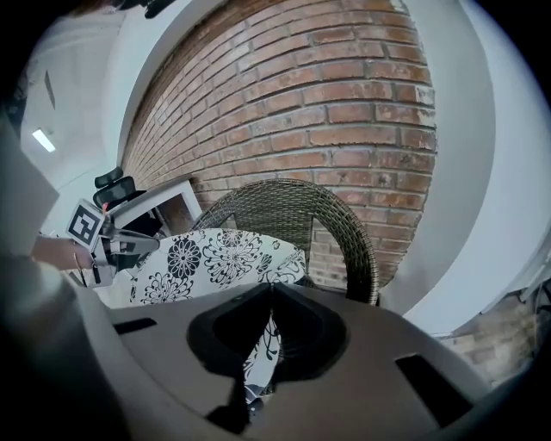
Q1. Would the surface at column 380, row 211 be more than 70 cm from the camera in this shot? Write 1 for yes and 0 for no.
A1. 0

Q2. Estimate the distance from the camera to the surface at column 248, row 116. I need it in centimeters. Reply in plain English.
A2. By my estimate, the surface at column 248, row 116 is 37.2 cm from the camera.

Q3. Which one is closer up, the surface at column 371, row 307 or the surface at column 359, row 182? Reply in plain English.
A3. Measured from the camera, the closer of the surface at column 371, row 307 and the surface at column 359, row 182 is the surface at column 371, row 307.

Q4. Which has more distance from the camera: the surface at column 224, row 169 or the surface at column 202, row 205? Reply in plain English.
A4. Between the surface at column 202, row 205 and the surface at column 224, row 169, the object deeper in the scene is the surface at column 202, row 205.

